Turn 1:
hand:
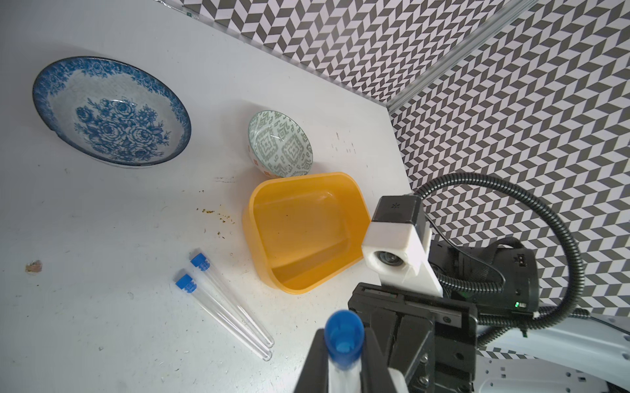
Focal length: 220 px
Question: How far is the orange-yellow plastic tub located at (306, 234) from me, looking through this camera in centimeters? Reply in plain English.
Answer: The orange-yellow plastic tub located at (306, 234) is at a depth of 44 cm.

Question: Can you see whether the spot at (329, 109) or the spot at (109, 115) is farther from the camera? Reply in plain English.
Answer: In this photo, of the spot at (329, 109) and the spot at (109, 115), the more distant one is the spot at (329, 109).

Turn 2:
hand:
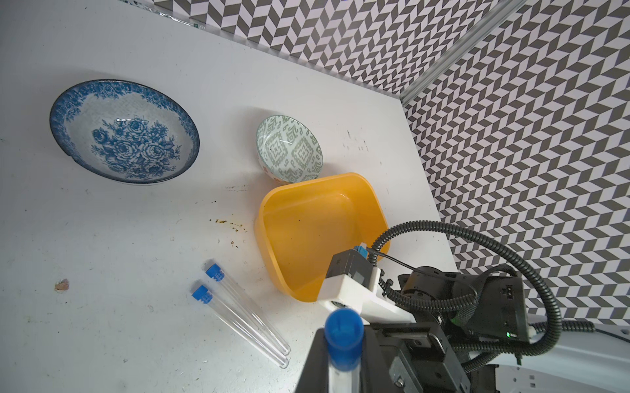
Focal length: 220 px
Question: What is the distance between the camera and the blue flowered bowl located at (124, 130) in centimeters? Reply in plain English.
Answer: The camera's distance to the blue flowered bowl located at (124, 130) comes out to 28 cm.

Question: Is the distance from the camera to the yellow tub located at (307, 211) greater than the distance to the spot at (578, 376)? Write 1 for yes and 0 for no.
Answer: 1

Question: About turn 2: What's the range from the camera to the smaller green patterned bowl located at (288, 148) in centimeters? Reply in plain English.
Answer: The camera is separated from the smaller green patterned bowl located at (288, 148) by 42 cm.

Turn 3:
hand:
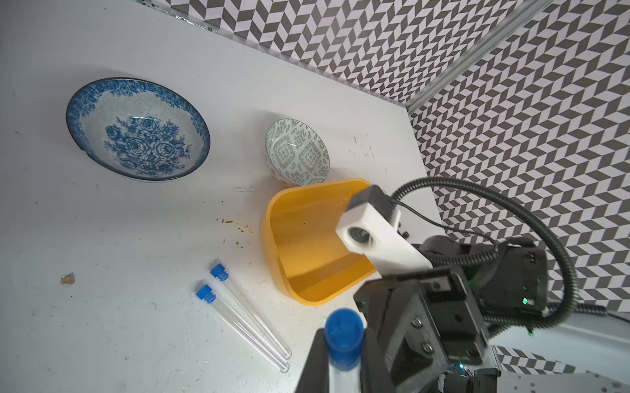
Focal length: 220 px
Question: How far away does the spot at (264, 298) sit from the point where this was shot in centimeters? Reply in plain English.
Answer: From where the picture was taken, the spot at (264, 298) is about 33 cm away.

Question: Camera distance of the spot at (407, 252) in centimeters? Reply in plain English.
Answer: From where the picture was taken, the spot at (407, 252) is about 19 cm away.

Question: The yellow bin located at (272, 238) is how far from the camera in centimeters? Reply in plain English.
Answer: Seen from the camera, the yellow bin located at (272, 238) lies at a depth of 30 cm.

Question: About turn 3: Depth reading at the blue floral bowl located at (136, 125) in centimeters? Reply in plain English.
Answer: From where the picture was taken, the blue floral bowl located at (136, 125) is about 28 cm away.

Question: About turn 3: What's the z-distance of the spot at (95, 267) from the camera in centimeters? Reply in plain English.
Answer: The spot at (95, 267) is at a depth of 24 cm.

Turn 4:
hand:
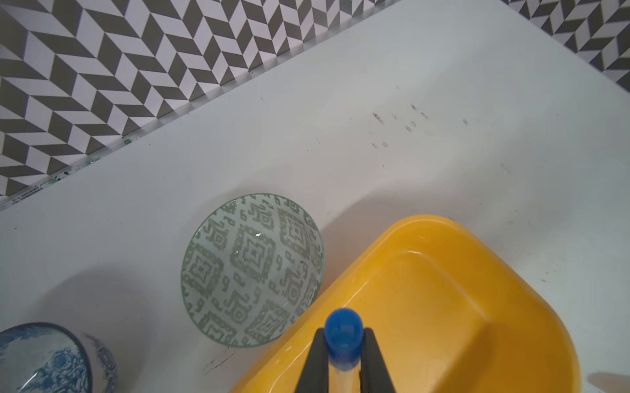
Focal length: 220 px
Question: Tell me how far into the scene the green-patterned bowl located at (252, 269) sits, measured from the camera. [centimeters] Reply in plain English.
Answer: The green-patterned bowl located at (252, 269) is at a depth of 22 cm.

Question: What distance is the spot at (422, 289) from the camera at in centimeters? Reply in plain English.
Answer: The image puts the spot at (422, 289) at a depth of 22 cm.

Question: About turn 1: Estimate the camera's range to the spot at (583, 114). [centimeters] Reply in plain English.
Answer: Relative to the camera, the spot at (583, 114) sits at a depth of 53 cm.

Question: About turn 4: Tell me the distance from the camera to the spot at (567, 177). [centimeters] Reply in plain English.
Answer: The image puts the spot at (567, 177) at a depth of 26 cm.

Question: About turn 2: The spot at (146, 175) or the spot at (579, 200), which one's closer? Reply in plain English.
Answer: Depth-wise, of the spot at (579, 200) and the spot at (146, 175), the nearer is the spot at (146, 175).

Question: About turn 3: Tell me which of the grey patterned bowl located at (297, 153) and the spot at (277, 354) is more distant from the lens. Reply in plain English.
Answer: Of the grey patterned bowl located at (297, 153) and the spot at (277, 354), the one farther from the camera is the grey patterned bowl located at (297, 153).

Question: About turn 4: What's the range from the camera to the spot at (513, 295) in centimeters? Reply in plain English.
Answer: The spot at (513, 295) sits 19 cm from the camera.

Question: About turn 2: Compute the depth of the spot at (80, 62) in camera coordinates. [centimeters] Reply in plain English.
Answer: Along the camera's viewing axis, the spot at (80, 62) is 29 cm out.

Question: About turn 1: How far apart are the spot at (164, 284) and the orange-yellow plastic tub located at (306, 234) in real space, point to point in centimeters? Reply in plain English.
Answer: The estimated distance from the orange-yellow plastic tub located at (306, 234) to the spot at (164, 284) is 23 cm.

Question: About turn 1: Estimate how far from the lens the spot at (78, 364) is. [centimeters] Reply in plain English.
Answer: The camera is separated from the spot at (78, 364) by 21 cm.

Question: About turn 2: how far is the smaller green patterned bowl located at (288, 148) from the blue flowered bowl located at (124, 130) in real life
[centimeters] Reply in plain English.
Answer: In the real scene, the blue flowered bowl located at (124, 130) and the smaller green patterned bowl located at (288, 148) are separated by 23 cm, point to point.

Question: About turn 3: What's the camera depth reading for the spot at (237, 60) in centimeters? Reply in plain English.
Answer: The camera sees the spot at (237, 60) at a depth of 42 cm.

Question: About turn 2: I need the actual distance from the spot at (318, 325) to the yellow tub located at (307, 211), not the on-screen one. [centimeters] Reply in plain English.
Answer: The spot at (318, 325) and the yellow tub located at (307, 211) sit about 19 cm from each other.

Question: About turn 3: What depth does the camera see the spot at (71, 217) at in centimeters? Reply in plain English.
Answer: In camera coordinates, the spot at (71, 217) has a depth of 24 cm.

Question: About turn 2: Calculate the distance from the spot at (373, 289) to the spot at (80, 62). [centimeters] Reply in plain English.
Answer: The Euclidean distance from the spot at (373, 289) to the spot at (80, 62) measures 45 cm.

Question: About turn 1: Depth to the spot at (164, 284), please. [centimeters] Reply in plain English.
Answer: From the lens, the spot at (164, 284) is about 27 cm away.

